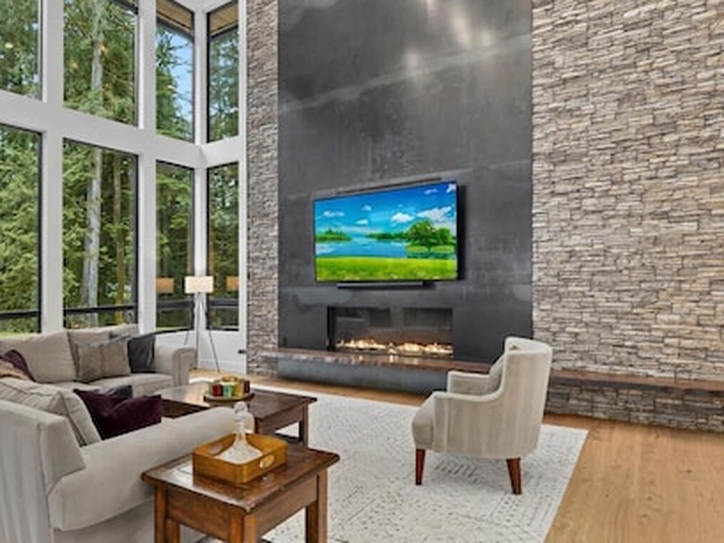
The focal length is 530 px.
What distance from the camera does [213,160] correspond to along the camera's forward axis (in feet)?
24.5

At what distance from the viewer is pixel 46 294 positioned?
5.63 m

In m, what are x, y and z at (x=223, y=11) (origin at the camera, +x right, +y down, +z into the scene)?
(-1.99, -3.72, 7.55)

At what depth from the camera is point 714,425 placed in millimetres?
4415

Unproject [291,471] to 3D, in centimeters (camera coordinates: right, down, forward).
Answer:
(-26, 73, 191)

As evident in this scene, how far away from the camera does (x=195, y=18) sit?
7.60 meters

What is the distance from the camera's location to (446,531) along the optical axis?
259cm

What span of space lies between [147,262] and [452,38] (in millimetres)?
4560

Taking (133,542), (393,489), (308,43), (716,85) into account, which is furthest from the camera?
(308,43)

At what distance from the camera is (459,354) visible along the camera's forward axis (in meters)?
5.44

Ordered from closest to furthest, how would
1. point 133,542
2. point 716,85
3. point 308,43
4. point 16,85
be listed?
point 133,542, point 716,85, point 16,85, point 308,43

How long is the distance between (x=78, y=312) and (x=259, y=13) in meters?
4.46

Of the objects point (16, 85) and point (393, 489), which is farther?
point (16, 85)

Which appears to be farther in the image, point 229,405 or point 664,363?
point 664,363

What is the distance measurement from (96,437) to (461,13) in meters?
5.19

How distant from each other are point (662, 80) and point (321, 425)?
13.3 feet

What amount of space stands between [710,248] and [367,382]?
11.4 feet

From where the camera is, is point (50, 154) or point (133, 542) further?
point (50, 154)

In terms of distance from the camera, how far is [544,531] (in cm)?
262

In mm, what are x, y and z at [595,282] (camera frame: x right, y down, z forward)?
(2060, 97, 4843)

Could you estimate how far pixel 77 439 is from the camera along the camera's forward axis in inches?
76.5

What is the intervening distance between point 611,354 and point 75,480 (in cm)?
437

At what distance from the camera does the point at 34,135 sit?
223 inches
